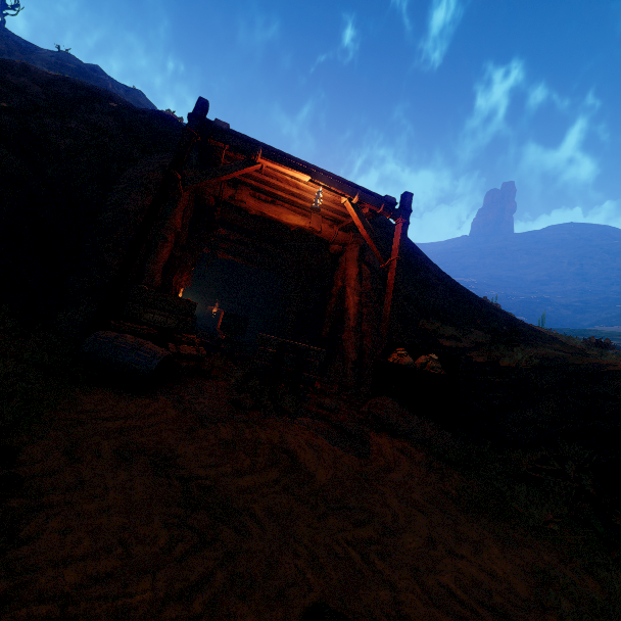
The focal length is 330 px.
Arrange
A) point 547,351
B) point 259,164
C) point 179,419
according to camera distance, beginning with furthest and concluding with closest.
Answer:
point 547,351
point 259,164
point 179,419

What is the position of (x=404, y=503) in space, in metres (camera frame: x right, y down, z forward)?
(0.96, 1.97, 3.40)

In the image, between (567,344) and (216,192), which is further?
(567,344)

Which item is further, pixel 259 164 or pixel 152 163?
pixel 152 163

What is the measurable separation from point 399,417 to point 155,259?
18.4 ft

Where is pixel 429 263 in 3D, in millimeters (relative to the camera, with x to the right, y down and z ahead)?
(4285, -1743, 11871)

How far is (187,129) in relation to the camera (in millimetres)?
5898

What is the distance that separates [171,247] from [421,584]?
274 inches

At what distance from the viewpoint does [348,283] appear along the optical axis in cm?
888

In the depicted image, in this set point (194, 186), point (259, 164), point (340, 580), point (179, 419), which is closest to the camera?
point (340, 580)

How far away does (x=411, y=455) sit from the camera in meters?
4.70

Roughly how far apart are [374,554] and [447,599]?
0.49m

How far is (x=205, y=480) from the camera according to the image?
2.68 metres

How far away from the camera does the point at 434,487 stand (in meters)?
3.93

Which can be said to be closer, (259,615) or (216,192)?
(259,615)

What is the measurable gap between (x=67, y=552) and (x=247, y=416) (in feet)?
8.70

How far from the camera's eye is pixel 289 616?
1614 mm

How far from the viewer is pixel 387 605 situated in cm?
189

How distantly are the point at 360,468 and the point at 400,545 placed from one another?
4.49 ft

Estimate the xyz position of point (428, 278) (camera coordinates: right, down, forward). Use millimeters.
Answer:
(3990, -1117, 11156)

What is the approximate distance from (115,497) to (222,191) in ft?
24.5

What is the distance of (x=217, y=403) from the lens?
436cm

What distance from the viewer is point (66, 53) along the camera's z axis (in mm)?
29491
